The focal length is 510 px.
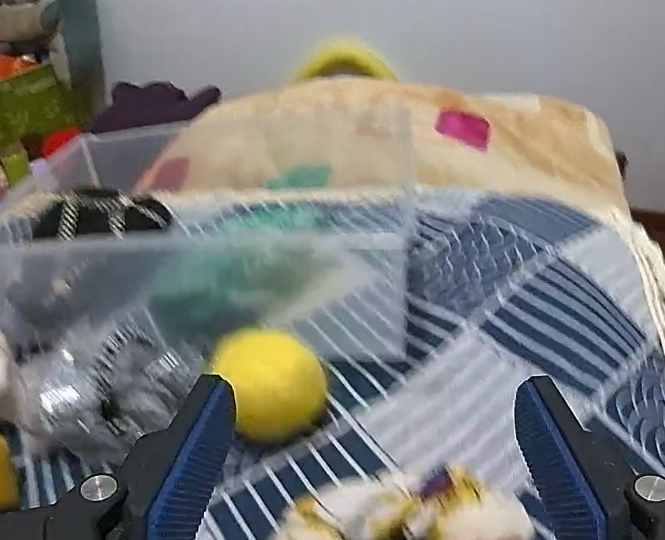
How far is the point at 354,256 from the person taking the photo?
207mm

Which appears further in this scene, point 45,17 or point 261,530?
point 45,17

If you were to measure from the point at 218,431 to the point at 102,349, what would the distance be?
0.118 metres

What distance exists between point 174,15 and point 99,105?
0.466 m

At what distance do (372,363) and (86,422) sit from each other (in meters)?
0.132

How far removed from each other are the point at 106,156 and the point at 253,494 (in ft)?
0.931

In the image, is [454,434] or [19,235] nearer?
[454,434]

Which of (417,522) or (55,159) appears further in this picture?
(55,159)

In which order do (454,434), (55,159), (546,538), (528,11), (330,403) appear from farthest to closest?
(528,11) → (55,159) → (330,403) → (454,434) → (546,538)

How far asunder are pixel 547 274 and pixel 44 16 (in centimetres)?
179.6

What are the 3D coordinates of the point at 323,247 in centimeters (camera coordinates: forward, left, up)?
(20.5, 0.4, 0.9)

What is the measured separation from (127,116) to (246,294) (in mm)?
754

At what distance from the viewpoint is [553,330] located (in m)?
0.223

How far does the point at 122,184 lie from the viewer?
0.374 metres

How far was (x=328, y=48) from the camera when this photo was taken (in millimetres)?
1480

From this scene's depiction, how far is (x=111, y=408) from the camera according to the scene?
7.41 inches

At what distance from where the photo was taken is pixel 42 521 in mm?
68

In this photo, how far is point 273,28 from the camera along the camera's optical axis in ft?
4.901

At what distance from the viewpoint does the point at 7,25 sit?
4.653 feet

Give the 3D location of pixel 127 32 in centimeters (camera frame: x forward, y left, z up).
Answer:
(158.2, 73.8, 83.0)

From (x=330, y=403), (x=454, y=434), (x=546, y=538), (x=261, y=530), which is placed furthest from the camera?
(x=330, y=403)

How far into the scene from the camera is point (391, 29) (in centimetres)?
142.2

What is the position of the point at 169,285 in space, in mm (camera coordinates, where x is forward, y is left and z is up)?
(229, 75, -7)
